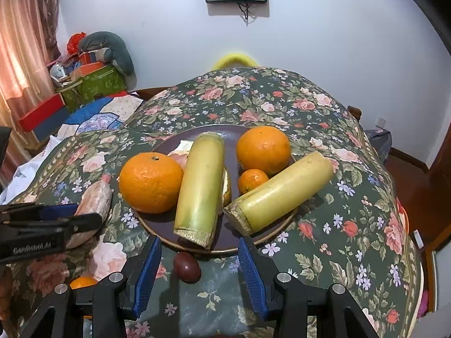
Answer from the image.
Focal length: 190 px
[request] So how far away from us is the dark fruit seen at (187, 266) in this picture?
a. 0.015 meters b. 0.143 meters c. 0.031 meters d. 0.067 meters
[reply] b. 0.143 meters
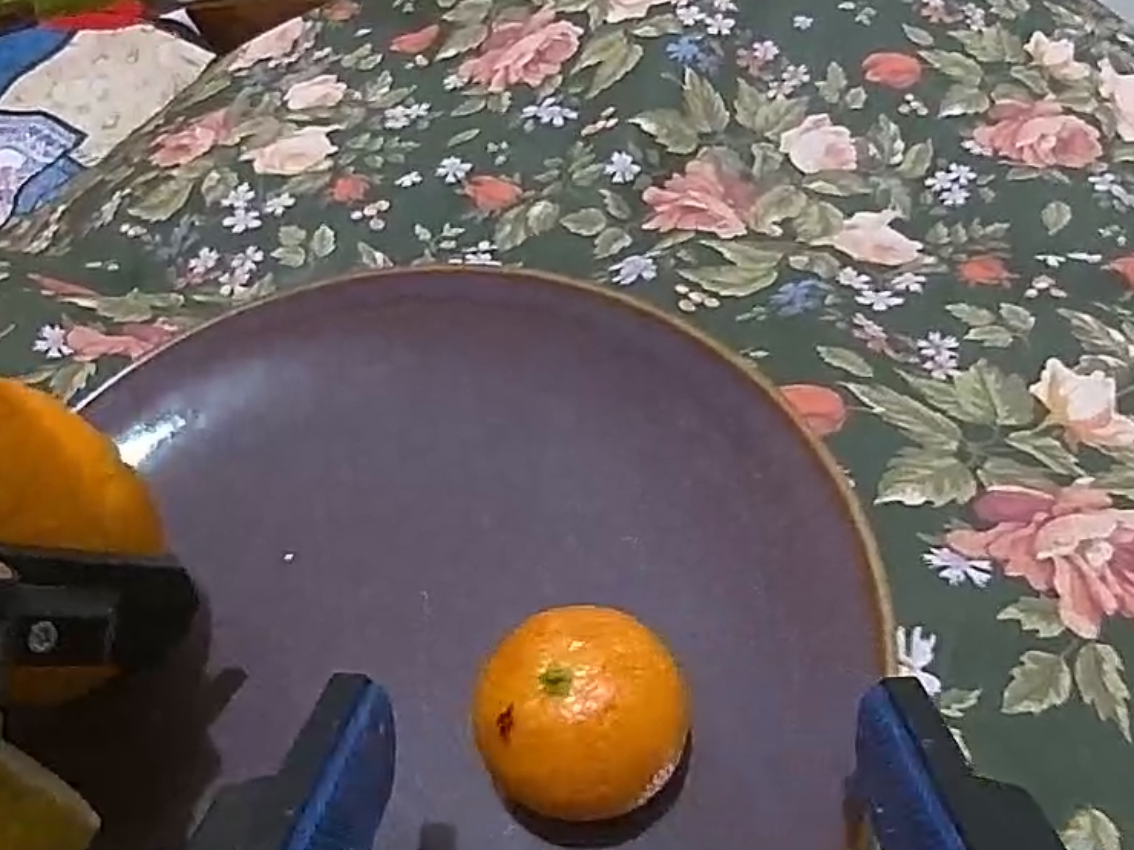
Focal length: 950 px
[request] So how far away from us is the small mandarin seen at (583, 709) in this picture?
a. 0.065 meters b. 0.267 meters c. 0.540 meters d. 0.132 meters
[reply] d. 0.132 meters
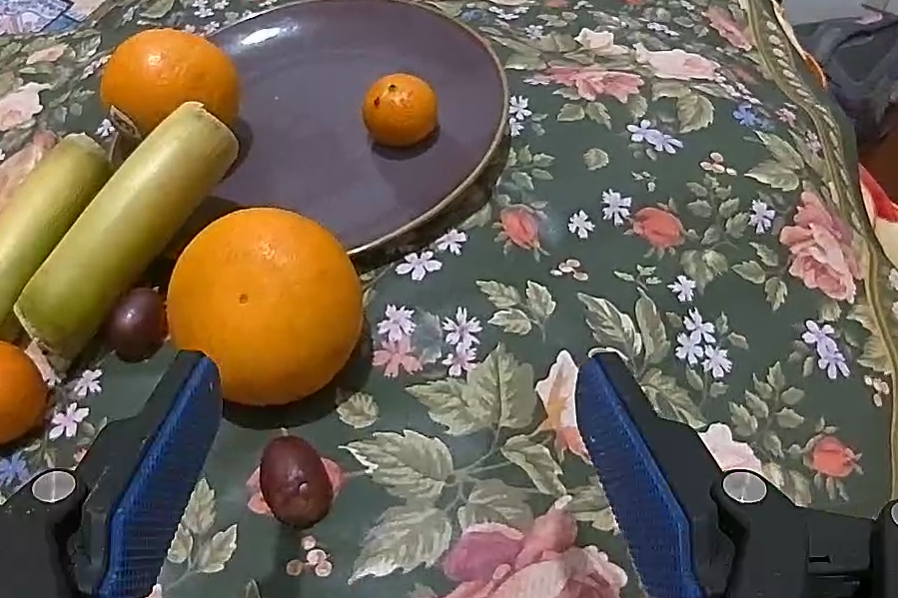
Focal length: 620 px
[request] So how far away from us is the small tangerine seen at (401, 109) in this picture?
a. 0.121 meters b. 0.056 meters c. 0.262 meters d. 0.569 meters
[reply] c. 0.262 meters
